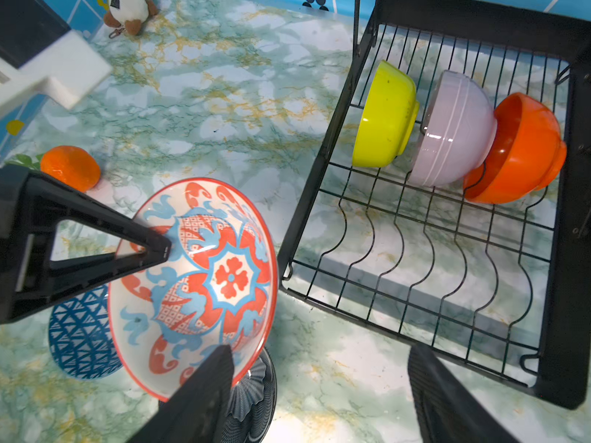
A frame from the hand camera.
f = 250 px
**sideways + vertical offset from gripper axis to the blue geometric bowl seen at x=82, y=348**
left 263 mm, then down 160 mm

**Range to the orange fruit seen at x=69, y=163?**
334 mm

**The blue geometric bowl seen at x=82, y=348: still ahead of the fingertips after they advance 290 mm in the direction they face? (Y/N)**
N

